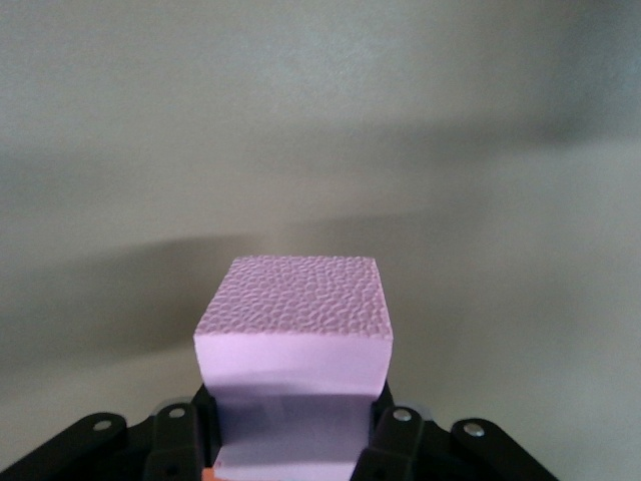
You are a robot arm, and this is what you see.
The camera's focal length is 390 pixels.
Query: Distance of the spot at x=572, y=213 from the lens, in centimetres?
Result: 34.6 cm.
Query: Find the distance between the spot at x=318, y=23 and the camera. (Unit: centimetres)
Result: Roughly 23.0 cm.
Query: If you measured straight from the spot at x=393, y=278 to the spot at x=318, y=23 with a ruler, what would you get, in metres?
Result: Approximately 0.183 m.
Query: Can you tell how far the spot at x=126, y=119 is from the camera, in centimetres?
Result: Depth: 21.3 cm.
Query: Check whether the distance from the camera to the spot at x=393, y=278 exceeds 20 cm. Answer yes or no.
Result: yes
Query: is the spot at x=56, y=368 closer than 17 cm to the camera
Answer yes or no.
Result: no
